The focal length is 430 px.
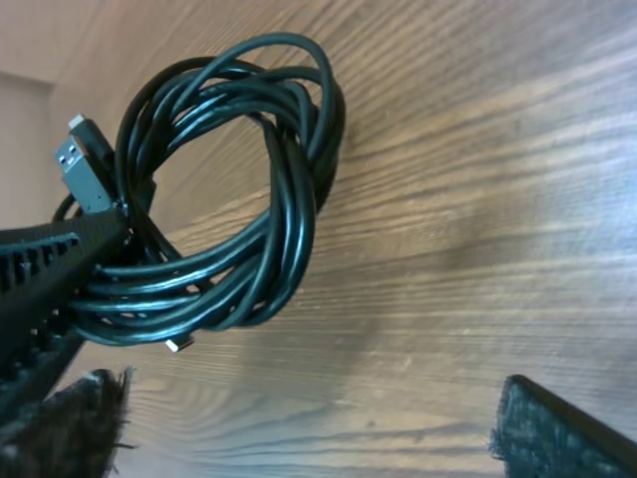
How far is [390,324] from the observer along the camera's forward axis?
0.849ft

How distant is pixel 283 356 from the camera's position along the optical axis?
13.06 inches

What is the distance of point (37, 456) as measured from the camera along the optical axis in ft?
0.207

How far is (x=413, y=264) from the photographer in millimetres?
246

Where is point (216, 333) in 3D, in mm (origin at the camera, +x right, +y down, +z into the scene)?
(-95, 89, 403)

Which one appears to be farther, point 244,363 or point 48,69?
point 48,69

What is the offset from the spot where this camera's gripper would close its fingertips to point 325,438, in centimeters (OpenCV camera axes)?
(0.5, 10.5, 20.6)

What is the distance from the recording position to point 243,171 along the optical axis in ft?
1.202

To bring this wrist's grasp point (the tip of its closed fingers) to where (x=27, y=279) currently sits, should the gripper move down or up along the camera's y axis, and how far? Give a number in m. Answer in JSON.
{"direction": "up", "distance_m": 0.022}

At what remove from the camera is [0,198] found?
801mm

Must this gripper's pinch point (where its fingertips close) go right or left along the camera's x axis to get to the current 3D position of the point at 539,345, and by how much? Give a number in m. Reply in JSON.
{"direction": "right", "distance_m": 0.102}

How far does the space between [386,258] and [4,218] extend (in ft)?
2.731

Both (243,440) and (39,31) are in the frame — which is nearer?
(243,440)

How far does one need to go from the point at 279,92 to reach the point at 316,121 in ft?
0.071

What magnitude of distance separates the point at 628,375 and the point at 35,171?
38.62 inches

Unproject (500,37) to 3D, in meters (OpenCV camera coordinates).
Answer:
(0.089, -0.098, 0.208)

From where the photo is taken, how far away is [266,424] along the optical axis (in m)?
0.350

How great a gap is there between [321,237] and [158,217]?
267 mm

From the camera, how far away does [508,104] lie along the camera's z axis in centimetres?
20.6

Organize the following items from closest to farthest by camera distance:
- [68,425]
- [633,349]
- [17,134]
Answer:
[68,425] < [633,349] < [17,134]

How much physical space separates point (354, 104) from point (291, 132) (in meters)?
0.143

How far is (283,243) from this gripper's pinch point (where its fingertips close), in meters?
0.048

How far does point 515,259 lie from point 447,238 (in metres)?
0.037

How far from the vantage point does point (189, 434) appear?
0.446 m

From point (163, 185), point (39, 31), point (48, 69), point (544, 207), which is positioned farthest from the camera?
point (48, 69)

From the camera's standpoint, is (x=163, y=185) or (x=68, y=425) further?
(x=163, y=185)

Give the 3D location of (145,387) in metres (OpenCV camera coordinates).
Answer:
(-0.212, 0.181, 0.528)
